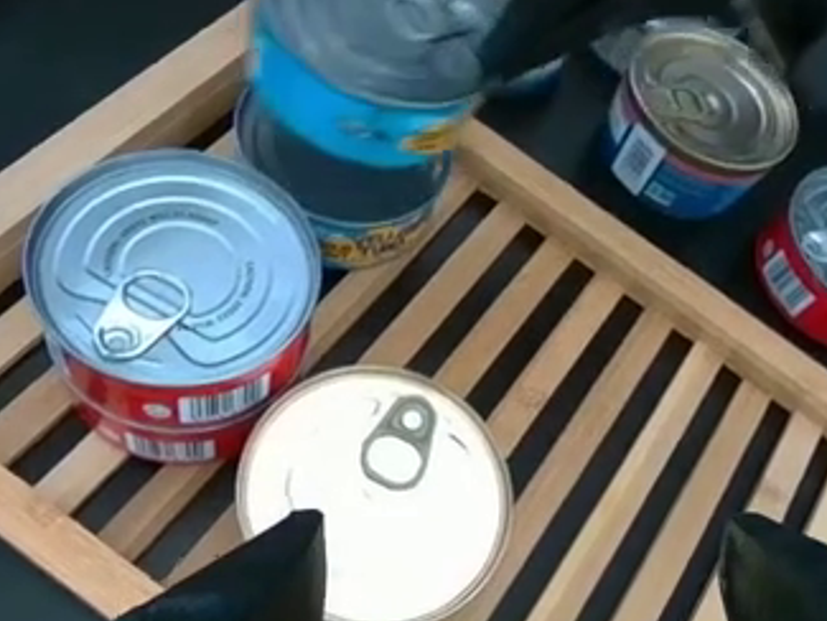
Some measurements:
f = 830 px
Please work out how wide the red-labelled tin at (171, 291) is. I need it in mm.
About 90 millimeters, judging by the image.

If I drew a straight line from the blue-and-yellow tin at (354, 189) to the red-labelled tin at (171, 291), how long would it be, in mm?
Best guess: 82 millimeters.

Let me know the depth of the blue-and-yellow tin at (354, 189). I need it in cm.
Roughly 29.6 centimeters.

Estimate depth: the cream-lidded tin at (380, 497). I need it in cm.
That's 25.8 centimeters.

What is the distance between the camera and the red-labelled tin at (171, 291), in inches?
Somewhere near 9.8 inches.

